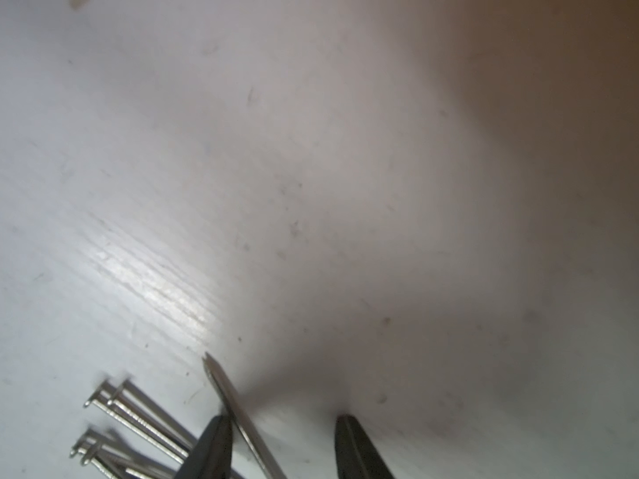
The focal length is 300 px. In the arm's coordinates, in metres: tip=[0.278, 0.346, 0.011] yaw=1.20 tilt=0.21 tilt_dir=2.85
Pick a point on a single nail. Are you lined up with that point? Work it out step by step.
Single nail: at (256, 440)
Spot straight below the gripper: (283, 430)
Offset right in the picture: about -0.009 m
Offset up in the picture: about -0.002 m
Picture right, in the arm's axes = (cos(yaw), sin(yaw)) = (cos(1.20), sin(1.20)) = (0.362, 0.932)
Picture up, in the arm's axes = (-sin(yaw), cos(yaw)) = (-0.932, 0.362)
Move = offset right * picture right + offset up * picture up = -0.009 * (0.362, 0.932) + (-0.002) * (-0.932, 0.362) = (-0.001, -0.009) m
Goal = tip + move = (0.278, 0.346) + (-0.001, -0.009) = (0.277, 0.337) m
Length of the move = sqrt((-0.001)^2 + (-0.009)^2) = 0.009 m
Lined up (within 0.02 m)? 0.009 < 0.02, so yes
